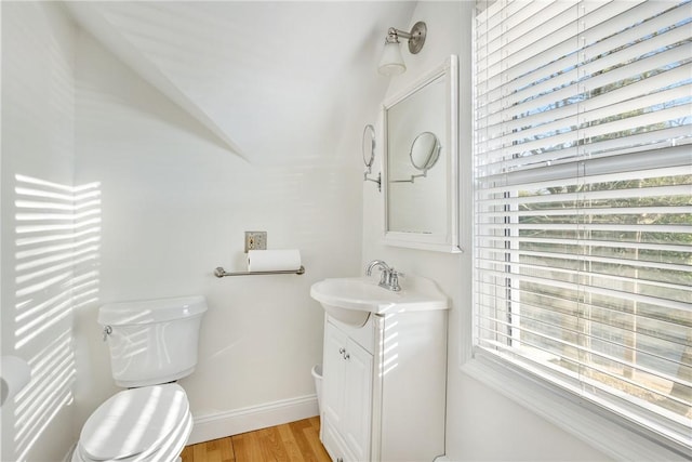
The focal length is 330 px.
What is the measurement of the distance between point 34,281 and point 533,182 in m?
1.85

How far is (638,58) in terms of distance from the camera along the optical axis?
85cm

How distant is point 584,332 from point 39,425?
1971mm

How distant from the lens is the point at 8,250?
113 centimetres

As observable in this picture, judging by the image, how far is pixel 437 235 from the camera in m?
1.48

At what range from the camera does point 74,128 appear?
1588mm

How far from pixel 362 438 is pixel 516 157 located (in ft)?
4.02

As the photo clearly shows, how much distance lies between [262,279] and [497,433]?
136 cm

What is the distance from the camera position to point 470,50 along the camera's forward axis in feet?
4.39

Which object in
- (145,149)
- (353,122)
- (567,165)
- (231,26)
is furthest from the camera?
(353,122)

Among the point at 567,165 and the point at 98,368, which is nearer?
the point at 567,165

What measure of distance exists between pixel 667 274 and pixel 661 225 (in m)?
0.13

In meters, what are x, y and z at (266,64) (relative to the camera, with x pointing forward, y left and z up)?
(1.59, 0.38, 0.79)

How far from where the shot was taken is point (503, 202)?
1.20 m

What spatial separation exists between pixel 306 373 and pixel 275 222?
3.14 feet

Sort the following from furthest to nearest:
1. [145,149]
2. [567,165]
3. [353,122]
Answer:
[353,122]
[145,149]
[567,165]

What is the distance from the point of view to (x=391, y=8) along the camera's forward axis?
1620mm

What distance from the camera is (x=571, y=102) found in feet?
3.24

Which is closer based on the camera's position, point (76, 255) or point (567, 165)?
point (567, 165)

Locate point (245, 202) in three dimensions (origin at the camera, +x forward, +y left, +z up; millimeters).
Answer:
(1916, 574, 161)

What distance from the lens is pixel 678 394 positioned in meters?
0.80

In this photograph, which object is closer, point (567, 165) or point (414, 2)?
point (567, 165)

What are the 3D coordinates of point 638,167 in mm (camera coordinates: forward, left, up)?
(843, -739, 161)
